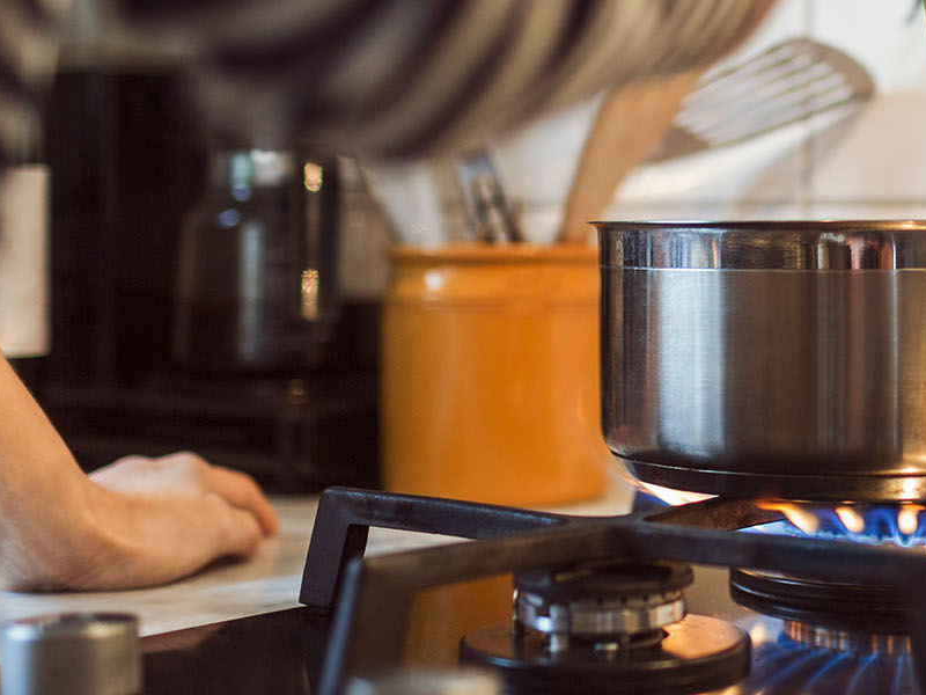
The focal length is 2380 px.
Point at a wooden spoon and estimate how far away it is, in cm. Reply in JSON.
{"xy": [619, 146], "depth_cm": 112.2}
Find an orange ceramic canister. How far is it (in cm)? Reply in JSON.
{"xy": [494, 374], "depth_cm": 108.6}
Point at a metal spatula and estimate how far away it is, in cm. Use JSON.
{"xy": [765, 97], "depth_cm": 113.4}
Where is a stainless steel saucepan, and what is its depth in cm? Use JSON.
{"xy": [899, 345], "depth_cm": 74.3}
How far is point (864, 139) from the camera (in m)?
1.121
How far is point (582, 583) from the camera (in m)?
0.703
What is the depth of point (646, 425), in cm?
78.0
